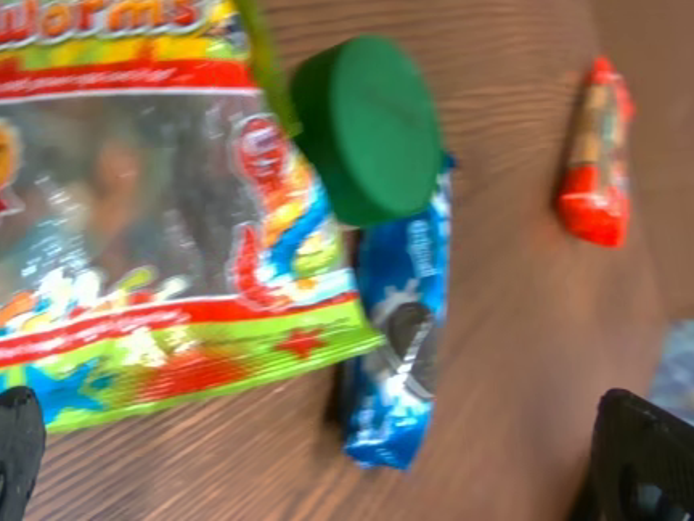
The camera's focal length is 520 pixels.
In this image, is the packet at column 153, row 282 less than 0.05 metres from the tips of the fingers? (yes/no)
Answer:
No
